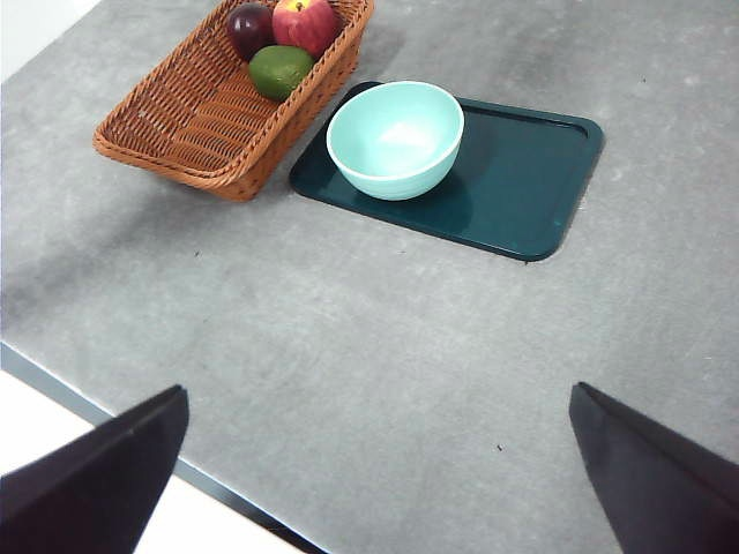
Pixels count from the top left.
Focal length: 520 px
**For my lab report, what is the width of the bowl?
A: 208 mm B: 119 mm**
B

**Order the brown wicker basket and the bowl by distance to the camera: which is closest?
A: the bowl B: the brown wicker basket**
A

